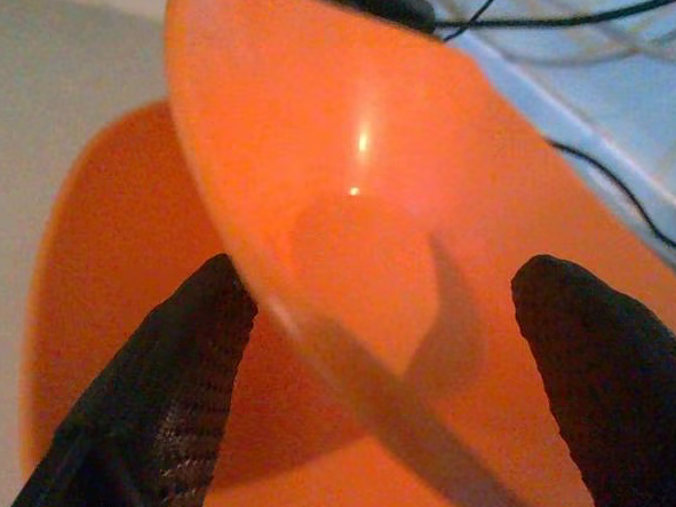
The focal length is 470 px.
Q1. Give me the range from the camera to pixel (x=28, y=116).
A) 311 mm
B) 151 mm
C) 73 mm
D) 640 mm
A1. B

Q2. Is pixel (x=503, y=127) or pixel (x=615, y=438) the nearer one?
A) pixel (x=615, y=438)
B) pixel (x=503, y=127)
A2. A

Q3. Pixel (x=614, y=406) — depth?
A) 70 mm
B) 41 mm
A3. A

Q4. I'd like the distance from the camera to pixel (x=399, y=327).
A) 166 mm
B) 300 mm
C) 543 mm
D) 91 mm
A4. A

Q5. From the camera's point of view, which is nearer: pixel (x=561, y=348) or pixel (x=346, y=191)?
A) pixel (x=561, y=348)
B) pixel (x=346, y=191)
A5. A

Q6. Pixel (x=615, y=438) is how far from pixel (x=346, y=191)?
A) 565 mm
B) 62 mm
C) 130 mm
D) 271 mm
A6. C

